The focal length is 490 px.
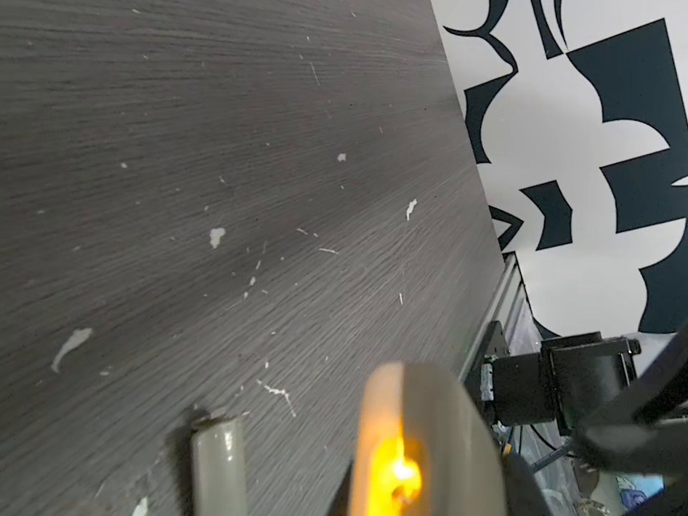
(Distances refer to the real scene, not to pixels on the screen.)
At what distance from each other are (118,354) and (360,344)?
16.4 cm

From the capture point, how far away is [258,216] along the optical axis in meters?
0.268

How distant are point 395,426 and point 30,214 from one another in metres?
0.156

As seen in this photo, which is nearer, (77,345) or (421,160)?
(77,345)

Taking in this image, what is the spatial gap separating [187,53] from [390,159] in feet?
0.711

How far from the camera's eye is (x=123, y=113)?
21.1 centimetres

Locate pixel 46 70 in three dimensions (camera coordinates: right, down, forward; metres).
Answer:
(-0.102, -0.063, 0.188)

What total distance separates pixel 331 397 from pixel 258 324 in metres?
0.068

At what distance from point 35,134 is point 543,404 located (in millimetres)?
431

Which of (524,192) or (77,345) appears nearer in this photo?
(77,345)

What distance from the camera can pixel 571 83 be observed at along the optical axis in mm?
640

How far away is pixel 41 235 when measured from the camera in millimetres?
180

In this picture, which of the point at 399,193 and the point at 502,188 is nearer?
the point at 399,193

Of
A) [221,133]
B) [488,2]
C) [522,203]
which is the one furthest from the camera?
[522,203]

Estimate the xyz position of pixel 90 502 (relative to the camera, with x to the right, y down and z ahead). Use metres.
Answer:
(-0.077, 0.071, 0.180)

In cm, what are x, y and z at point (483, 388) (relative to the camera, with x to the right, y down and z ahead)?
(14.0, 11.8, 47.3)

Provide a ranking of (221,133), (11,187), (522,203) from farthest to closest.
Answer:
(522,203) → (221,133) → (11,187)

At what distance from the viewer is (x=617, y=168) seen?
2.112ft

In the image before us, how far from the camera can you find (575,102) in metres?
0.644

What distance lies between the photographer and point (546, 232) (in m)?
0.718

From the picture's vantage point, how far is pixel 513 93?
26.81 inches

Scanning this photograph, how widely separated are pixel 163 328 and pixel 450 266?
13.45 inches

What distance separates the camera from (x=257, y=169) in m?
0.275
